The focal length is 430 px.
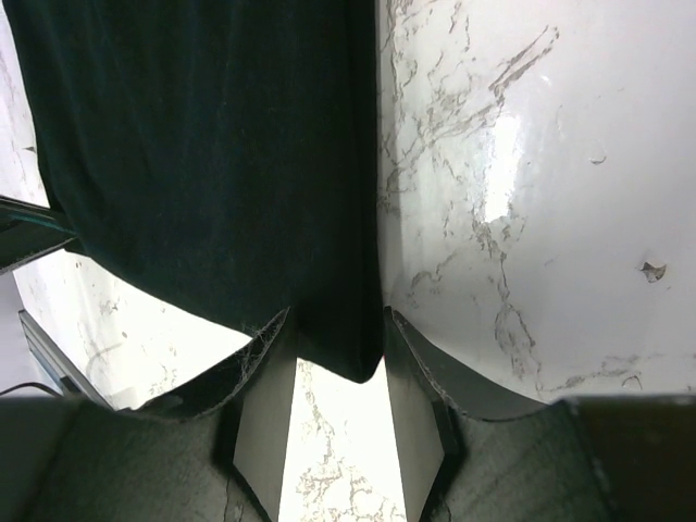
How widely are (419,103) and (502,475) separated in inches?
3.98

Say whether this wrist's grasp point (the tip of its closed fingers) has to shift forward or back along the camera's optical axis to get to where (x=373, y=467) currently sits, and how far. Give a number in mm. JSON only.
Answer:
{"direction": "forward", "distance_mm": 37}

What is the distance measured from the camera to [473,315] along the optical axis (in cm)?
13.0

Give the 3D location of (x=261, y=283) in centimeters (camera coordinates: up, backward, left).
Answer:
(-0.9, -17.6, 3.5)

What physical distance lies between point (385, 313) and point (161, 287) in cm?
14.6

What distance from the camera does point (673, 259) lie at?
9.2 cm

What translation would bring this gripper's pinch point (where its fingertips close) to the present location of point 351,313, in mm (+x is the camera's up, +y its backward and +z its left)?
(2, -4, -4)

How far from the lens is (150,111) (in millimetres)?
203

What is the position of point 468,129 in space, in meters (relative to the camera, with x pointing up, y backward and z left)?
(0.036, -0.114, -0.033)

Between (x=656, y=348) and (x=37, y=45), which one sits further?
(x=37, y=45)

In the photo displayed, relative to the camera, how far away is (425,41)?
115 millimetres

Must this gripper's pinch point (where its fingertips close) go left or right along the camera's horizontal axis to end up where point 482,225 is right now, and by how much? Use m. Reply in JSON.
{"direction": "right", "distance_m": 0.040}

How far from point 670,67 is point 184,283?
0.205 meters

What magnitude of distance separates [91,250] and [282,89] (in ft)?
0.652

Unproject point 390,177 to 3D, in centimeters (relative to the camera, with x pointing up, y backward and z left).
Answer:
(2.7, -13.5, -1.4)

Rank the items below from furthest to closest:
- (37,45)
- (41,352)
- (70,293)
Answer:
(41,352) > (70,293) > (37,45)

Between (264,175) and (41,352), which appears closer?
(264,175)

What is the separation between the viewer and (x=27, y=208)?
28.2cm

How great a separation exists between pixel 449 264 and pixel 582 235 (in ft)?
0.126

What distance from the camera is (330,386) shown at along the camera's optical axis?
0.189 m

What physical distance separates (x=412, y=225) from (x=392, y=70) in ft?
0.153

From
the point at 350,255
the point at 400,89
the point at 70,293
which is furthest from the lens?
the point at 70,293

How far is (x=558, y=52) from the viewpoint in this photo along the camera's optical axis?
0.312 feet

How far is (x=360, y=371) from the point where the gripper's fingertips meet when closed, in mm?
26

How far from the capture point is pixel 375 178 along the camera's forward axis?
5.43 inches

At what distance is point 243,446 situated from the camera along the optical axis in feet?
0.233

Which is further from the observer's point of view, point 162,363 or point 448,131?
point 162,363
